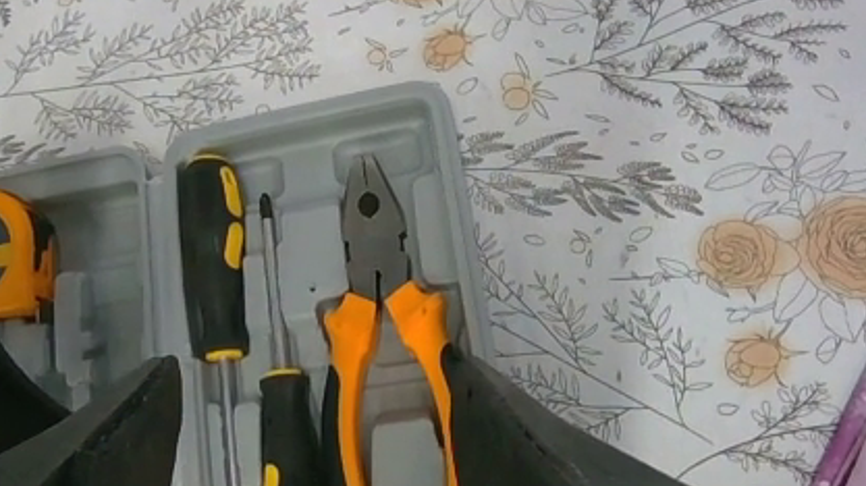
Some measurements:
Prompt: Would you be wrong to say the black-and-yellow-handled screwdriver near <206, 183> is in neither the centre nor the left of the picture?
Response: Yes

Prompt: Bucketing x into two bins where bin 0 is the left half, which does the part of the grey hinged case near <109, 204> fall in, column 0 or column 1?
Response: Column 0

Prompt: Drag the black-and-yellow-handled screwdriver near <206, 183> horizontally toward the nearest side edge of the frame. Which of its sides is at the front, left or right?
Response: Left

